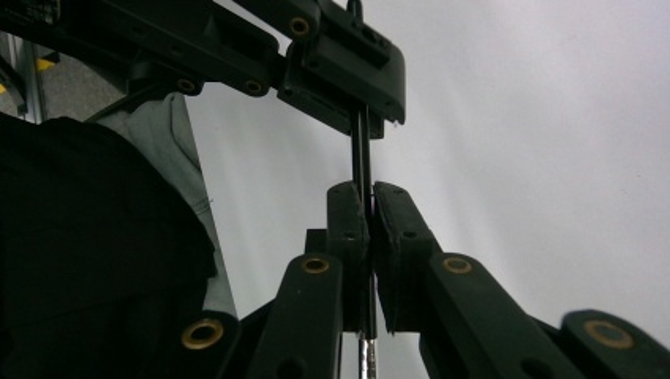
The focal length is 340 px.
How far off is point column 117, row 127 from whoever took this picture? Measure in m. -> 0.356 m
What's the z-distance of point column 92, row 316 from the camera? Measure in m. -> 0.226 m
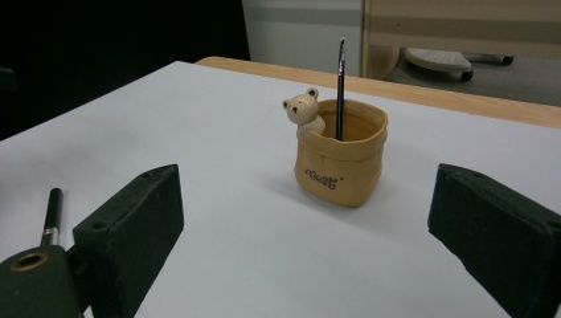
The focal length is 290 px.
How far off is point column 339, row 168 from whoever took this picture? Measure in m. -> 0.241 m
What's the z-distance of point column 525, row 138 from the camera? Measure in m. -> 0.315 m
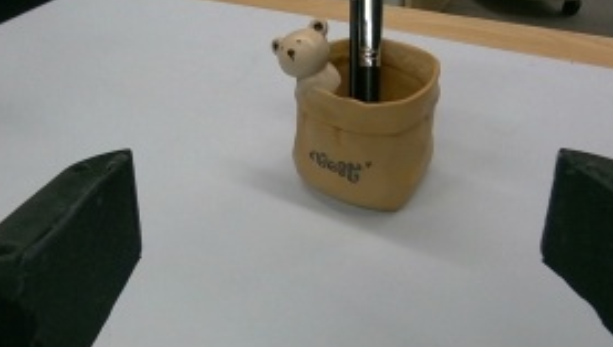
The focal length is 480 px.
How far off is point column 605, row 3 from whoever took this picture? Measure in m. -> 1.738 m
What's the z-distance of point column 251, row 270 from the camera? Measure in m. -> 0.260 m
